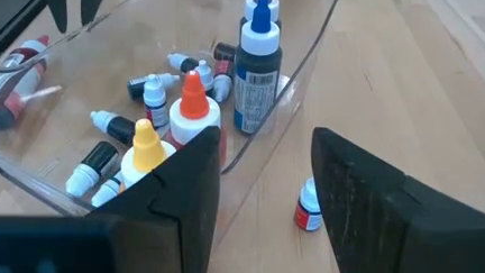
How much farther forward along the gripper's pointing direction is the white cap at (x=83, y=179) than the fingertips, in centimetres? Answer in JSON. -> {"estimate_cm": 11.6}
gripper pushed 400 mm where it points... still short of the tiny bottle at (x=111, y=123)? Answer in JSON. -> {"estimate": false}
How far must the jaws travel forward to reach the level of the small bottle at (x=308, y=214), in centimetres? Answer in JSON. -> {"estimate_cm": 9.5}
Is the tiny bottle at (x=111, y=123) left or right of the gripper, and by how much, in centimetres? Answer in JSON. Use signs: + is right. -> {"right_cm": -11.1}
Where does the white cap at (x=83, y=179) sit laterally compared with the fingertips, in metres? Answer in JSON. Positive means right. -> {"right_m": -0.115}
